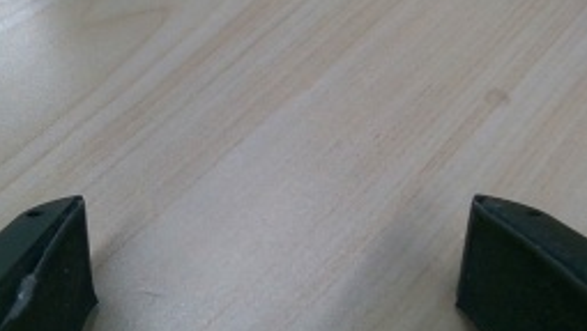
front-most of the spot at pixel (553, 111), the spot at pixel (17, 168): spot at pixel (17, 168)
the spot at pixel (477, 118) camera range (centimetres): 13.6
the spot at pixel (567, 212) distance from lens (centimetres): 12.4
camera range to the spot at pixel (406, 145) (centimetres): 12.9
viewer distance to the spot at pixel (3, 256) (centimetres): 6.3
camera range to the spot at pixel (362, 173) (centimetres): 12.3
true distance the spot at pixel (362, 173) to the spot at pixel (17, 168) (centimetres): 8.3
